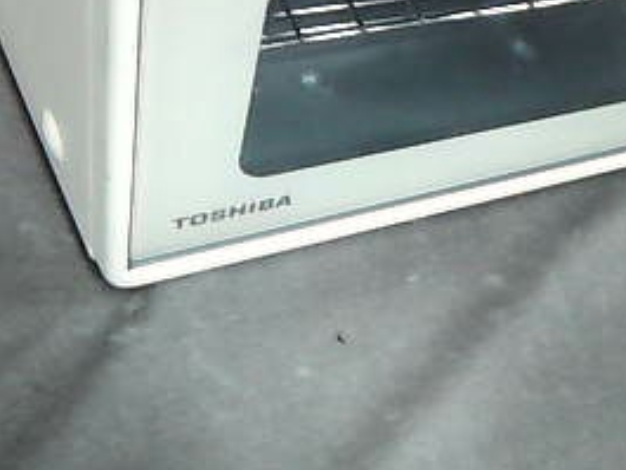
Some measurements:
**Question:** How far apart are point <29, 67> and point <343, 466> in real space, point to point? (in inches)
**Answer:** That's roughly 6.7 inches.

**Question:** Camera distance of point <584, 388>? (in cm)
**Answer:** Its depth is about 41.1 centimetres.

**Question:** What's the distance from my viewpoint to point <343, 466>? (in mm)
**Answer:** Roughly 375 millimetres.

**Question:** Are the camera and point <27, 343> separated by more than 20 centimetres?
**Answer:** Yes

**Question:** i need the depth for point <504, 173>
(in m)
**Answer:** About 0.420 metres from the camera.

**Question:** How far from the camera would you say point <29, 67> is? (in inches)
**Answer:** It's roughly 14.9 inches from the lens.

